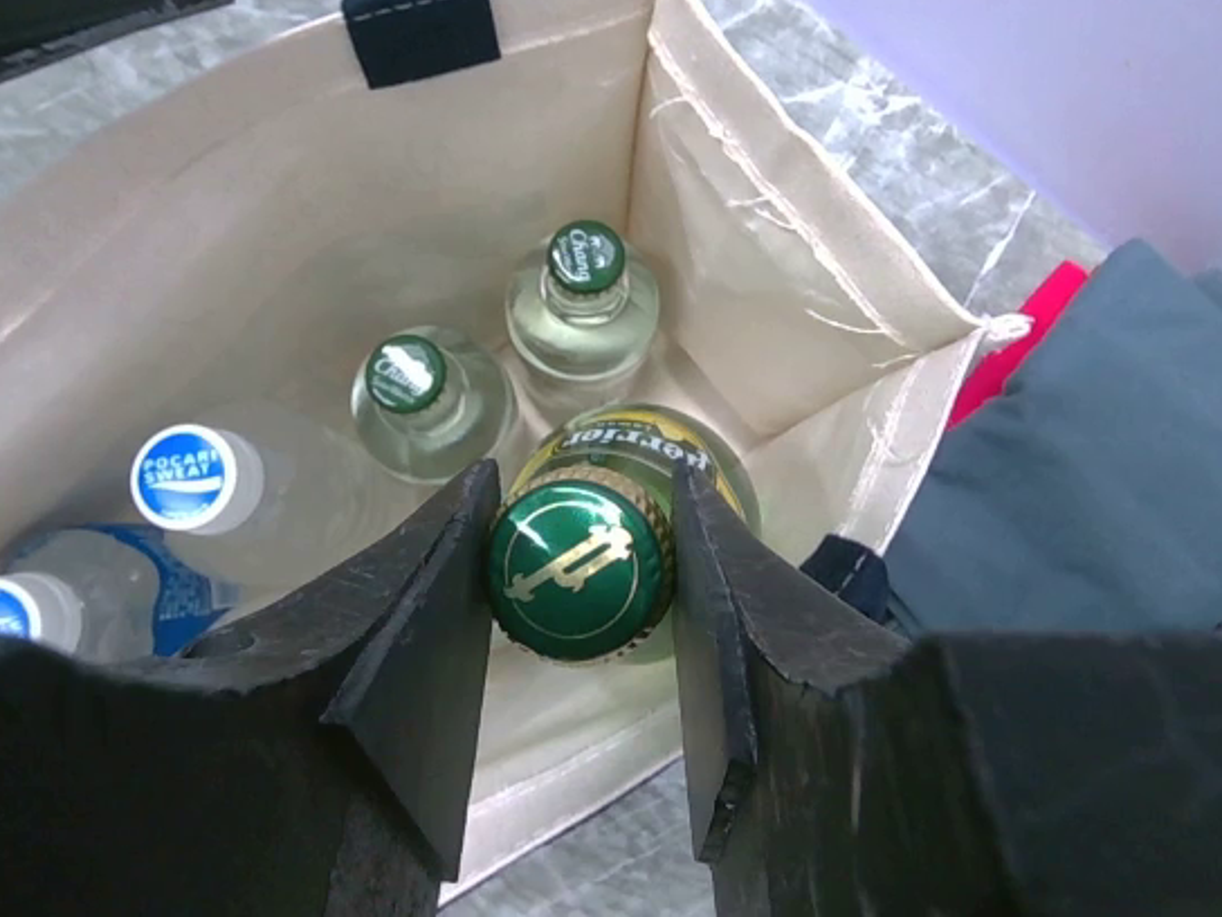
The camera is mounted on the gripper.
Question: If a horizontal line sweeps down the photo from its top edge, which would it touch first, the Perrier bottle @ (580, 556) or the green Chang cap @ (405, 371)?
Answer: the green Chang cap

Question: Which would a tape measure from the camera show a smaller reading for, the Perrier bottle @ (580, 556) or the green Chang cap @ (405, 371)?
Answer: the Perrier bottle

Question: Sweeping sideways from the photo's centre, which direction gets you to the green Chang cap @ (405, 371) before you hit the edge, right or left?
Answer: left

